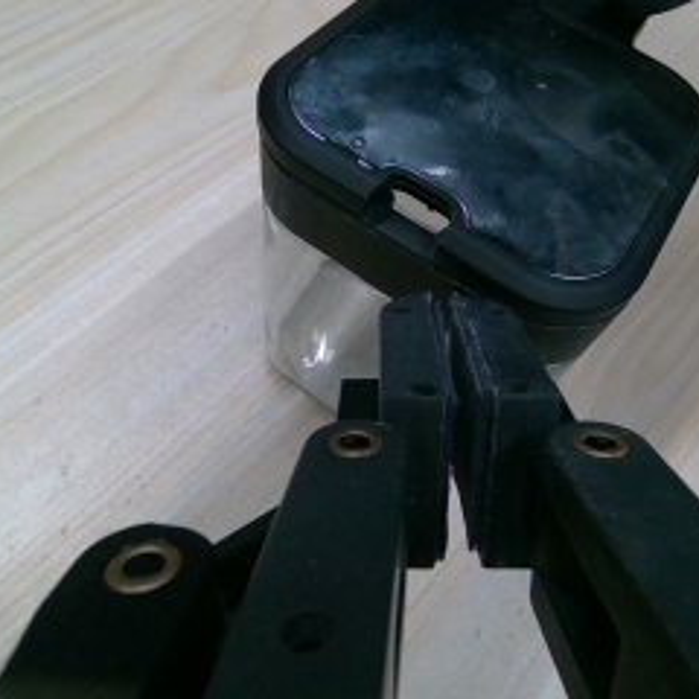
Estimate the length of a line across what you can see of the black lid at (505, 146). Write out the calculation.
Physical size ≈ 7.2 cm
Edges: (300, 44), (668, 227)
Size in pixels = √((668 - 300)² + (227 - 44)²) = 411 px
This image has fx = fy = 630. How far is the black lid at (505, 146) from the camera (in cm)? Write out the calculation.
Depth = focal length × physical size / size in pixels = 630 × 7.2 / 411 = 11.0 cm
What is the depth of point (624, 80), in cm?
12.4
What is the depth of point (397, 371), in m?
0.082
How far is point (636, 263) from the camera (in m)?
0.103
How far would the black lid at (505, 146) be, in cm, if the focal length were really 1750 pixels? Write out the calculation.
Depth = focal length × physical size / size in pixels = 1750 × 7.2 / 411 = 30.7 cm
